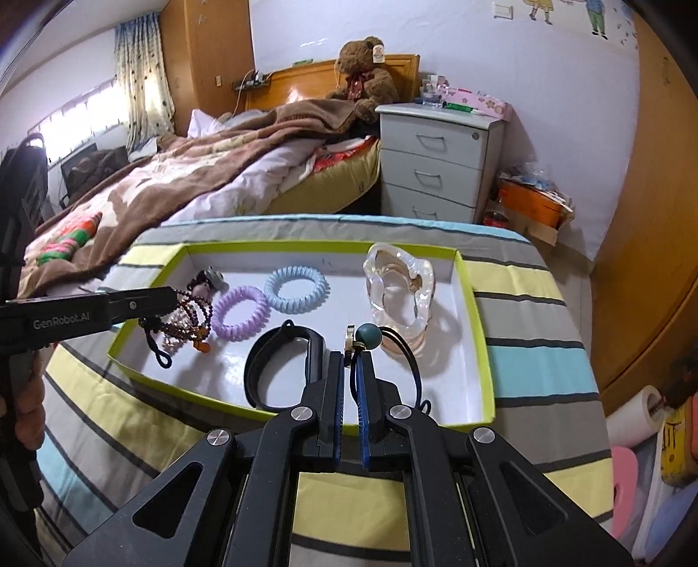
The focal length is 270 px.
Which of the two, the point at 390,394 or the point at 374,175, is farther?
the point at 374,175

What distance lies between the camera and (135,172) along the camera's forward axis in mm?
953

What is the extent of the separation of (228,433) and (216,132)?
1592mm

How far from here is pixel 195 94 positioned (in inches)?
53.49

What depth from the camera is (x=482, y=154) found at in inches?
27.05

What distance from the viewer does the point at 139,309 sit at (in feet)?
0.43

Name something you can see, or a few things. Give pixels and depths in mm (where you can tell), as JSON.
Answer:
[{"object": "purple spiral tie", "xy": [240, 318]}, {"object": "blue spiral tie", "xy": [296, 289]}, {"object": "black wristband", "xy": [279, 366], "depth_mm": 181}, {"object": "teal bead", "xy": [365, 337], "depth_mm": 127}, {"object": "dark beaded bracelet", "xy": [194, 315]}]

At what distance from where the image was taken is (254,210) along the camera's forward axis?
0.63 meters

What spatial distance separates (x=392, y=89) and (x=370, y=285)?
110.6cm

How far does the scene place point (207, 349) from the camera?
0.622ft

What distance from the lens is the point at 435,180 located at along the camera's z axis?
849mm

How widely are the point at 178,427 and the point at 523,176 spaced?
1.30m

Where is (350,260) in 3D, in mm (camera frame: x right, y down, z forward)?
(3, -29, 241)

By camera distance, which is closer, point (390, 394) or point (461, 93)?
point (390, 394)

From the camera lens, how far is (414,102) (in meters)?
0.96

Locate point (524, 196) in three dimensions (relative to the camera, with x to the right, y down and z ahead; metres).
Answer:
(0.701, -0.384, 0.846)

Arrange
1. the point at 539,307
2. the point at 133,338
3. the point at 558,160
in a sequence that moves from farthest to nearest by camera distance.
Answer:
the point at 558,160
the point at 539,307
the point at 133,338

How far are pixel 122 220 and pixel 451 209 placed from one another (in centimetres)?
105.3
